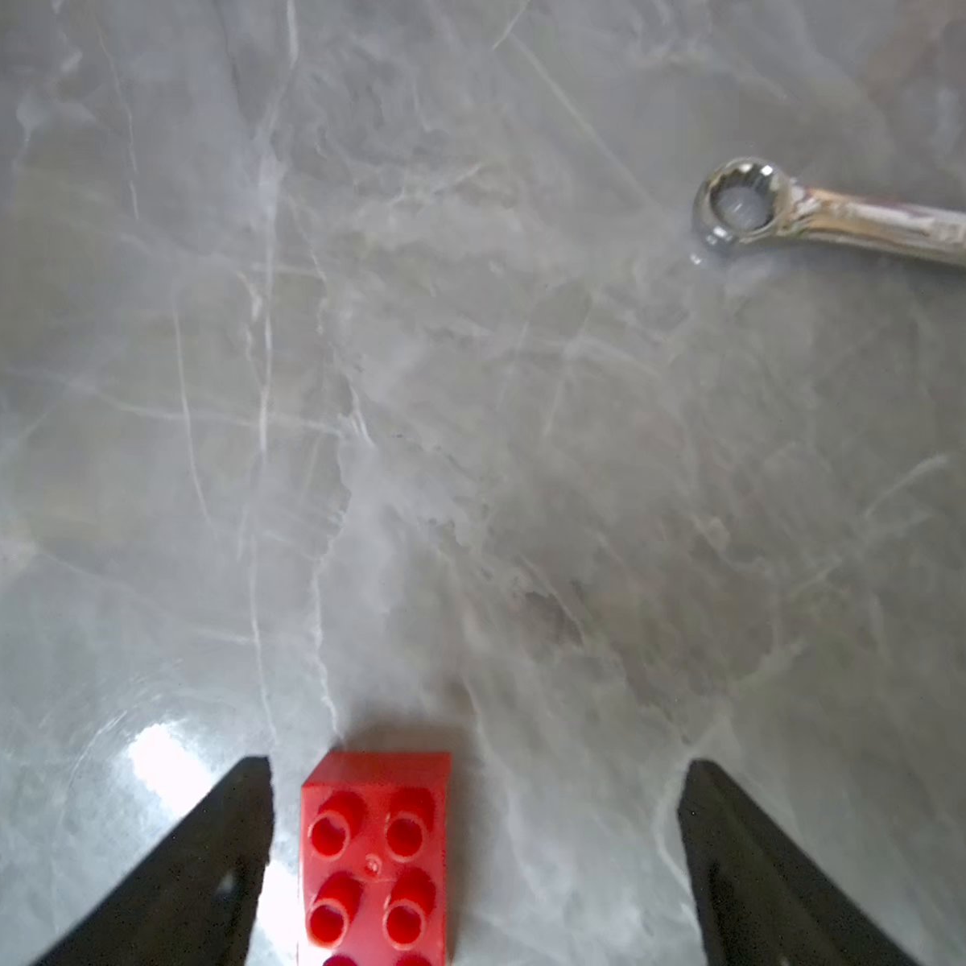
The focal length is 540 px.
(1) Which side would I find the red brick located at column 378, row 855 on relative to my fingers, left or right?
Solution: left
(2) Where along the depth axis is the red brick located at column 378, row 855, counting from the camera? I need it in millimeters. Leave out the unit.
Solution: 121
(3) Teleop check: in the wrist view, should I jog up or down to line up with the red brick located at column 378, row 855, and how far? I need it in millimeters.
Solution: 36 down
